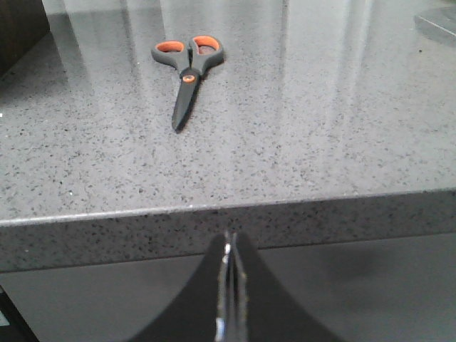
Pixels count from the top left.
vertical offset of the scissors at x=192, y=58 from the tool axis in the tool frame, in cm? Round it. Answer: 5 centimeters up
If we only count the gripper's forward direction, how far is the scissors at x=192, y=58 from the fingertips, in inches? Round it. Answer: about 11 inches
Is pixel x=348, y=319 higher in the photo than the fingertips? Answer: no
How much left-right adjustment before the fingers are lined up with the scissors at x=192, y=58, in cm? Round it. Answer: 4 centimeters left
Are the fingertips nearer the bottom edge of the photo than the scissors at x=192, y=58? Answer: yes
